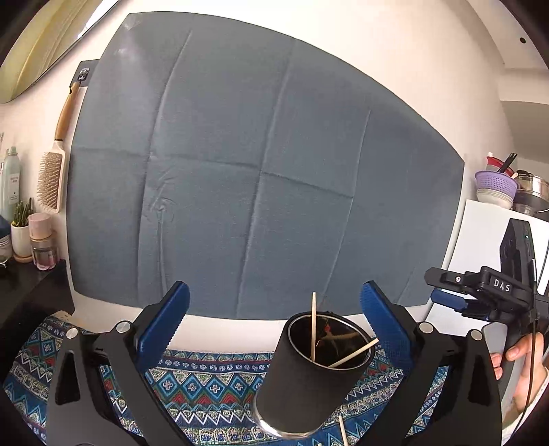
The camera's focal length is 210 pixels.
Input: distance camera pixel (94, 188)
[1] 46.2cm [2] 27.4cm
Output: [2]
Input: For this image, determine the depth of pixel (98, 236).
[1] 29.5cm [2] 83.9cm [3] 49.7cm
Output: [1]
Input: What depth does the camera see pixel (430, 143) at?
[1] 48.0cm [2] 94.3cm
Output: [1]
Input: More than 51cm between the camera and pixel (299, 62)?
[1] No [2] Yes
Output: [1]
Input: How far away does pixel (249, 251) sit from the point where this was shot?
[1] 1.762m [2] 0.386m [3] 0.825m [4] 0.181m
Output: [2]
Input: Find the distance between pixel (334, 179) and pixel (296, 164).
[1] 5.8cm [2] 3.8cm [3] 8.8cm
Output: [3]
